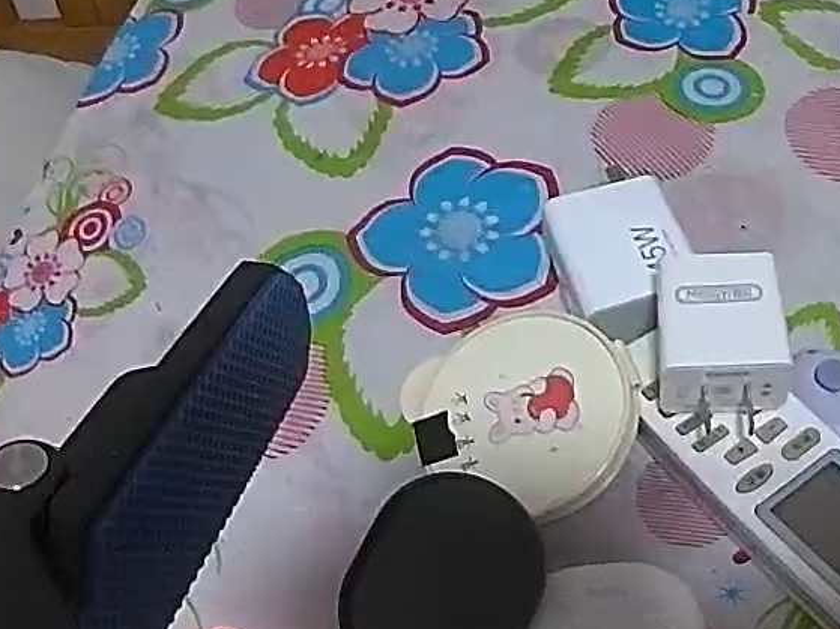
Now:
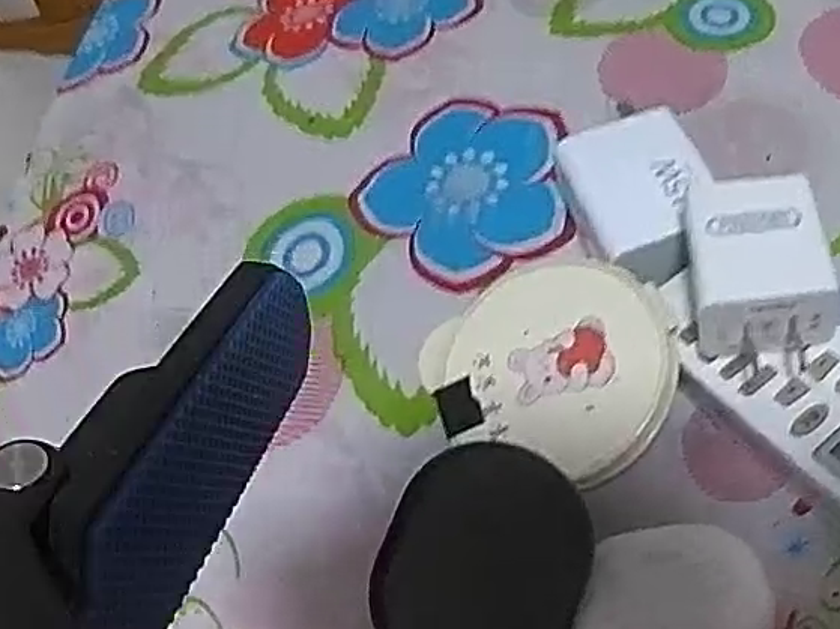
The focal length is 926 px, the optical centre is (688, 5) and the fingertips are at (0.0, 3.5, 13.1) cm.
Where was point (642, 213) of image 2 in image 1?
[620, 273]
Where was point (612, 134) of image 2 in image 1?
[599, 196]
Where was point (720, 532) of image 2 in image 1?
[663, 573]
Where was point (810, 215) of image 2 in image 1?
[772, 291]
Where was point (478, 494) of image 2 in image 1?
[445, 519]
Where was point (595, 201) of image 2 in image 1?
[577, 258]
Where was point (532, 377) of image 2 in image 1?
[503, 417]
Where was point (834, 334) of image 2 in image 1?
[785, 401]
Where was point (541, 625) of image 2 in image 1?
out of view
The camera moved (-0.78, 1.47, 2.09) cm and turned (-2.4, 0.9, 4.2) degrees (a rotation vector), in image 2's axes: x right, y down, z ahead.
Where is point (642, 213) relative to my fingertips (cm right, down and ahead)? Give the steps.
In image 1: (620, 273)
Lens distortion: too large to triangulate
Depth ≈ 28.9 cm
Right of the camera = (x - centre x) · depth / focal length = (642 - 688) · 28.9 / 926 = -1.4 cm
Down from the camera = (y - centre y) · depth / focal length = (213 - 5) · 28.9 / 926 = 6.5 cm
Offset = (right, down, depth) - fingertips = (-1.4, 6.5, 28.9) - (0.0, 3.5, 13.1) = (-1.4, 3.0, 15.8) cm
Between the fingers? no
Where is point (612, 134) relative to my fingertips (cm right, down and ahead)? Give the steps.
In image 1: (599, 196)
Lens distortion: too large to triangulate
Depth ≈ 31.7 cm
Right of the camera = (x - centre x) · depth / focal length = (612 - 688) · 31.7 / 926 = -2.6 cm
Down from the camera = (y - centre y) · depth / focal length = (134 - 5) · 31.7 / 926 = 4.4 cm
Offset = (right, down, depth) - fingertips = (-2.6, 4.4, 31.7) - (0.0, 3.5, 13.1) = (-2.6, 0.9, 18.6) cm
Between the fingers? no
